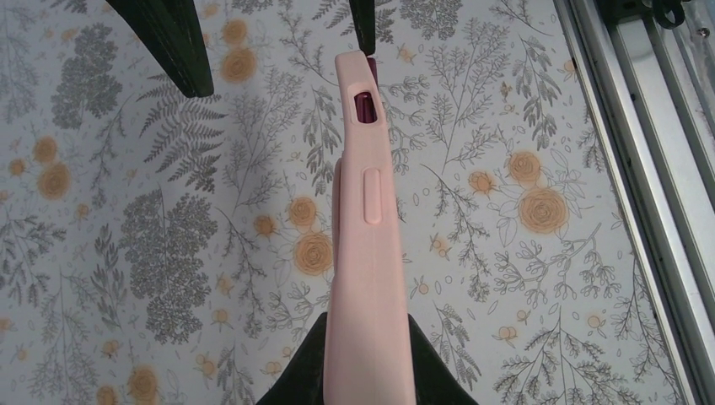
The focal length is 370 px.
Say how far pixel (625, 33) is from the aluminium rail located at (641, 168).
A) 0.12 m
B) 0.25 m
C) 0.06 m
A)
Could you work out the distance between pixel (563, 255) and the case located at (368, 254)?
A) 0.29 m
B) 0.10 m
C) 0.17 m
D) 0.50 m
A)
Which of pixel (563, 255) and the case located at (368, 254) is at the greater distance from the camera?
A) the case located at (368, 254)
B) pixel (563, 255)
B)
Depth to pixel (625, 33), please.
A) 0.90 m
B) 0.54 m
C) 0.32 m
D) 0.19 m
C)
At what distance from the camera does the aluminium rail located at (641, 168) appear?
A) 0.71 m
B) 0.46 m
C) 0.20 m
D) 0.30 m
D)
